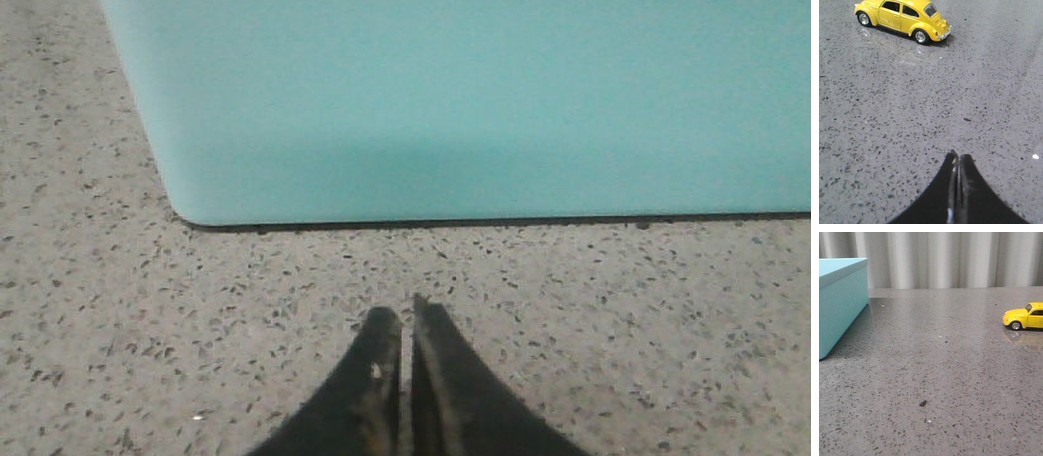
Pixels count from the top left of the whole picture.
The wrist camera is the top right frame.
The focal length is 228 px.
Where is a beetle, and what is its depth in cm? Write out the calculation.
Location: (901, 18)
Edges: (859, 22), (948, 22)
Size in pixels = 948 - 859 = 89 px
Physical size ≈ 10.3 cm
Distance = focal length · physical size / size in pixels = 228 · 10.3 / 89 = 26.4 cm
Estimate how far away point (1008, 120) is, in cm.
18.8
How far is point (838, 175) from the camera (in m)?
0.130
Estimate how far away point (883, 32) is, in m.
0.264
